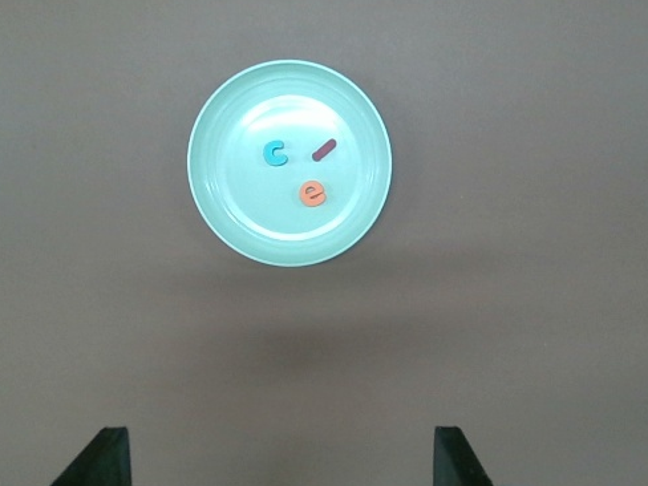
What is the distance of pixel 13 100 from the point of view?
20.05 inches

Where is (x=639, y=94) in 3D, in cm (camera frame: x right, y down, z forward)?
(31.1, -14.6, 50.8)

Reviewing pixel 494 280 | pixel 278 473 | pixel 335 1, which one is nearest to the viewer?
pixel 335 1

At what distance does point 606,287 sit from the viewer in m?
0.54

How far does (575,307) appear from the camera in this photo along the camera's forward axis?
0.55 meters

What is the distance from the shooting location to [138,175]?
523 millimetres

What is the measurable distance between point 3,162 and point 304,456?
0.45 m

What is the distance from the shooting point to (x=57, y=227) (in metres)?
0.53

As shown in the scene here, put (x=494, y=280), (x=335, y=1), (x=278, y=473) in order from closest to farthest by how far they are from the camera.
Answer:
(x=335, y=1)
(x=494, y=280)
(x=278, y=473)

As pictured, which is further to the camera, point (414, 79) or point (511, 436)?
point (511, 436)

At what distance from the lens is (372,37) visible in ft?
1.64

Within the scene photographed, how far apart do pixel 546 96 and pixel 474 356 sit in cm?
27.7

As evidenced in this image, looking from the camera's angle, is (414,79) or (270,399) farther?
(270,399)

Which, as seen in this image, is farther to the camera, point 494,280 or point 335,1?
point 494,280

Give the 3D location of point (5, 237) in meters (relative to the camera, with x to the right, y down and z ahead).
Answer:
(-0.336, -0.006, 0.534)

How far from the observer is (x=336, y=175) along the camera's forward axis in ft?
1.70

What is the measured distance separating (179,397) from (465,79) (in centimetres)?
45.0

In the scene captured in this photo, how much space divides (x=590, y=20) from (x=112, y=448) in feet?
1.80

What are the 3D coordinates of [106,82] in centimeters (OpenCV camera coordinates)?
(-21.6, -15.9, 50.6)

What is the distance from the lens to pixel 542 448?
574 mm

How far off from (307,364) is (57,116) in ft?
1.19

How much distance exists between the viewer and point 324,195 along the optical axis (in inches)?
20.37

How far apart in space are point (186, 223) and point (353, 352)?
8.81 inches
